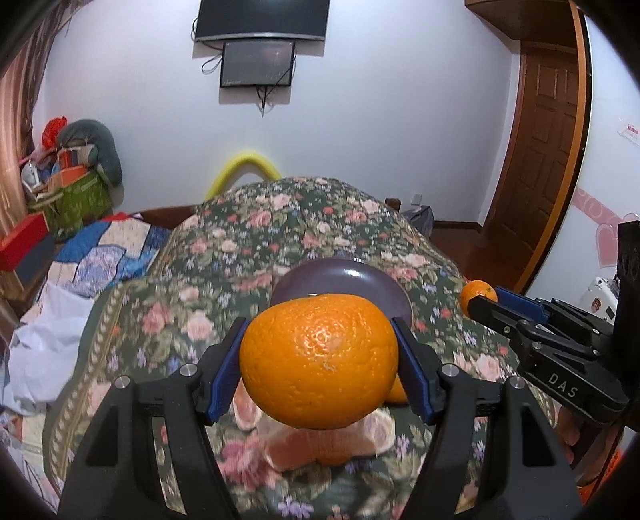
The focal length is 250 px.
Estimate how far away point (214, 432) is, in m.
0.170
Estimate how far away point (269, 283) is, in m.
0.373
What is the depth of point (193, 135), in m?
1.167
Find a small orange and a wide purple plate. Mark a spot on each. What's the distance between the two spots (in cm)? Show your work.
Small orange: at (319, 360), depth: about 7.4 cm
Wide purple plate: at (323, 275), depth: about 37.4 cm
Difference across the image: about 0.8 cm
Depth difference = 37.4 - 7.4 = 30.0 cm
Distance = sqrt(difference across the image^2 + depth difference^2) = sqrt(0.8^2 + 30.0^2) = 30.0 cm
